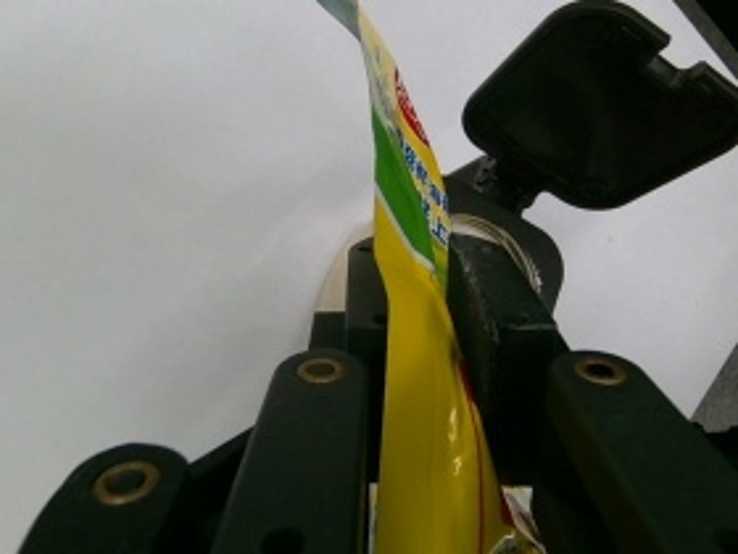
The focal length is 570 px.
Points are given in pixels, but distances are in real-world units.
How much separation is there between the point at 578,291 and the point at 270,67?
212mm

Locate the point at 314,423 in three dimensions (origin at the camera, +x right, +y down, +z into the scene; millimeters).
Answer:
(-6, 17, 66)

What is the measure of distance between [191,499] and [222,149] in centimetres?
23.4

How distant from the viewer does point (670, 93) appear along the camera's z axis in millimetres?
170

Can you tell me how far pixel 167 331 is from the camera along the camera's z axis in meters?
0.25

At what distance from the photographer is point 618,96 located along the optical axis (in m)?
0.18

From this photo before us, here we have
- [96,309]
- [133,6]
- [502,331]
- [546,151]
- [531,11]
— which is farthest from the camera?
[531,11]

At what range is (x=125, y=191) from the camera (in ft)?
0.84

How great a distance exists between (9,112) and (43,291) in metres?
0.08

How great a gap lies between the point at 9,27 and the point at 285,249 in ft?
0.51

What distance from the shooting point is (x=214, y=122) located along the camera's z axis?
275 mm

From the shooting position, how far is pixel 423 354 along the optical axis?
0.288ft

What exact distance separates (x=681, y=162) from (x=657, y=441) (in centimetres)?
15.5

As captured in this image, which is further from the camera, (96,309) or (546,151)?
(96,309)

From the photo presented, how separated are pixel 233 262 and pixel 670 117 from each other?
18.7 cm

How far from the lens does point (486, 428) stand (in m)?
0.09

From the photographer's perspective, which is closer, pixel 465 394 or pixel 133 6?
pixel 465 394

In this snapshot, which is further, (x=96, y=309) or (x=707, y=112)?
(x=96, y=309)

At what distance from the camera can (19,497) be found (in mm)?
226

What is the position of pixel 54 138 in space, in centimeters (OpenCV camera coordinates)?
(-13.9, -6.1, 25.0)

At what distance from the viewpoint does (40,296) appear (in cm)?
23.9

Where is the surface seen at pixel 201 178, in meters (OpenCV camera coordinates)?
(-0.079, -0.047, 0.269)

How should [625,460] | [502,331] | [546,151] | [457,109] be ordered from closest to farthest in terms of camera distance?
1. [625,460]
2. [502,331]
3. [546,151]
4. [457,109]
